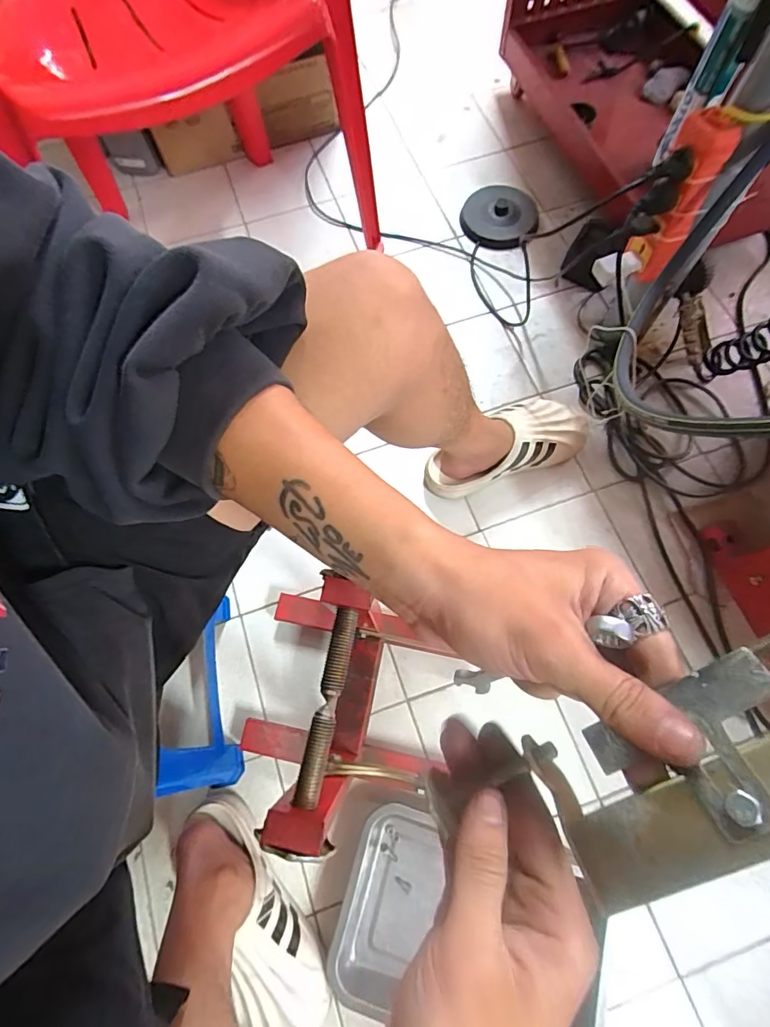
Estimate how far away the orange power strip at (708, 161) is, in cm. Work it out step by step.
Edges: (727, 115), (638, 278)
Real size ≈ 24.7 cm
Size in pixels = √((727 - 638)² + (278 - 115)²) = 186 px
Focal length ≈ 480 px
Distance = focal length × real size / size in pixels = 480 × 24.7 / 186 = 63.7 cm
